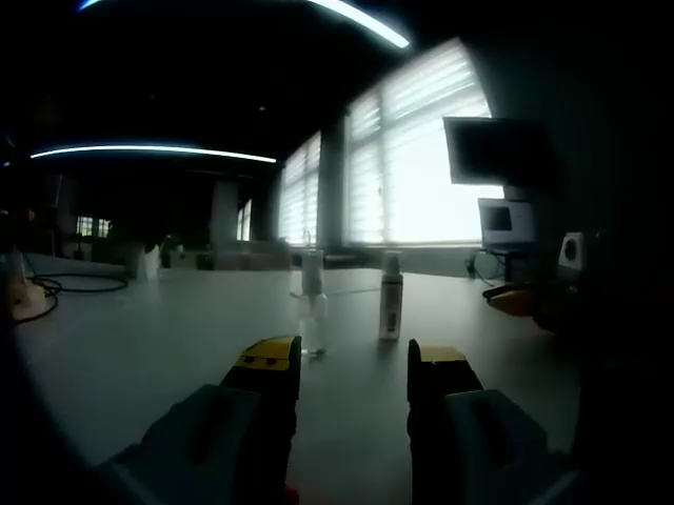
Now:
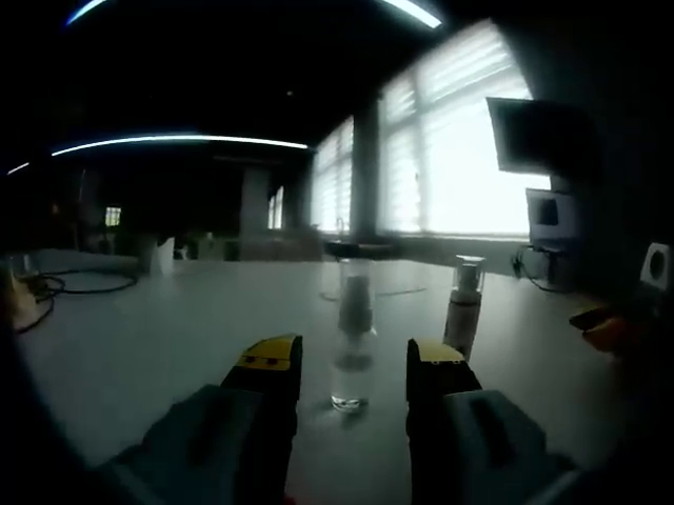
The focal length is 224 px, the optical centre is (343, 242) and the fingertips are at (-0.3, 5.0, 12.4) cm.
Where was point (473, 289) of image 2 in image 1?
[396, 272]
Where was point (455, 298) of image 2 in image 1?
[384, 279]
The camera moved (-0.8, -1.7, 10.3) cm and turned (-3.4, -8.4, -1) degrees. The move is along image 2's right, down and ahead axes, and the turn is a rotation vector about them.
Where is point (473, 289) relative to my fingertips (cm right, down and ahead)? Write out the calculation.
In image 1: (396, 272)
Lens distortion: too large to triangulate
Estimated depth ≈ 17.3 cm
Right of the camera ≈ 11.6 cm
Down from the camera ≈ 4.3 cm
Offset = (right, down, depth) - fingertips = (11.6, 4.3, 17.3) - (-0.3, 5.0, 12.4) = (11.9, -0.7, 4.9) cm
Between the fingers? no
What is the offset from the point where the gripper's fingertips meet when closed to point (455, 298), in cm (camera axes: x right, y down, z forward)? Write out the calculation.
In image 1: (384, 279)
Lens distortion: too large to triangulate
Estimated depth ≈ 18.1 cm
Right of the camera ≈ 10.2 cm
Down from the camera ≈ 5.1 cm
Offset = (right, down, depth) - fingertips = (10.2, 5.1, 18.1) - (-0.3, 5.0, 12.4) = (10.5, 0.1, 5.7) cm
Between the fingers? no
